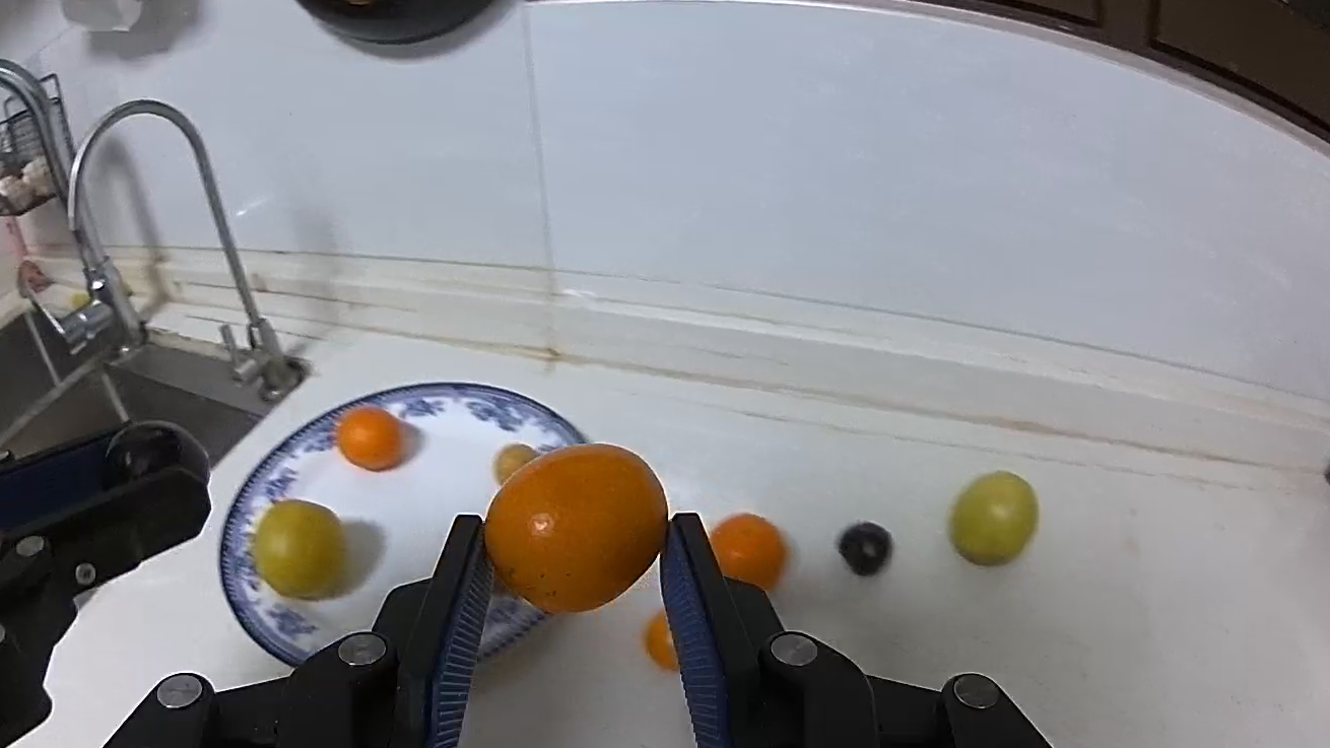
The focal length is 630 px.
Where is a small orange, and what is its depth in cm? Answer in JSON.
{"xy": [575, 528], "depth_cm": 11.0}
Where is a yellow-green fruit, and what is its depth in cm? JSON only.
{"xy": [998, 510], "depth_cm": 24.9}
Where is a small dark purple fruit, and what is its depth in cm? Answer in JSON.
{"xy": [868, 542], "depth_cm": 26.7}
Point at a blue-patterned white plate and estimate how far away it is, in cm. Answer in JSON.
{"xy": [394, 515], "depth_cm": 33.4}
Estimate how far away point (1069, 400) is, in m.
0.315
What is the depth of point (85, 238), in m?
0.502
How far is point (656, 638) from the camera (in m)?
0.241
